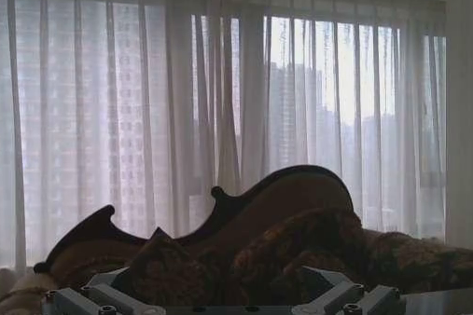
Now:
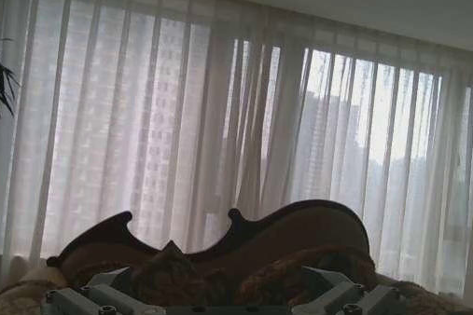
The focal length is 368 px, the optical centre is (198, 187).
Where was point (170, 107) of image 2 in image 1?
[136, 96]
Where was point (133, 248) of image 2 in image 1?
[121, 241]
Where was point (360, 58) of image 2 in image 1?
[319, 19]
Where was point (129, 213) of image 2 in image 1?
[111, 207]
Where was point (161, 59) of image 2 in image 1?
[119, 47]
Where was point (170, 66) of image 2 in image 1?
[129, 54]
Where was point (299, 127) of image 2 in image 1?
[269, 96]
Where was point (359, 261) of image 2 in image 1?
[345, 219]
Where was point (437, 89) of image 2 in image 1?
[396, 42]
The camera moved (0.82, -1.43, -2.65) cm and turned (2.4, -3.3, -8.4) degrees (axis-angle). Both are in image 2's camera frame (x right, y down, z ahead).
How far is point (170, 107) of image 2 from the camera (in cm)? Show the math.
Same point in image 1: (136, 96)
Lens distortion: small
Corrected for the turn = (136, 96) rotated by (-2.4, 3.3, 8.4) degrees = (171, 106)
Disparity in x = 171 - 170 = 1 px, too small to triangulate
Estimated depth: about 241.1 cm
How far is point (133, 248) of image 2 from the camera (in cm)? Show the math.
Same point in image 1: (121, 241)
Lens distortion: small
Corrected for the turn = (121, 241) rotated by (-2.4, 3.3, 8.4) degrees = (134, 246)
Disparity in y = 246 - 248 = -2 px, too small to triangulate
Estimated depth: about 176.9 cm
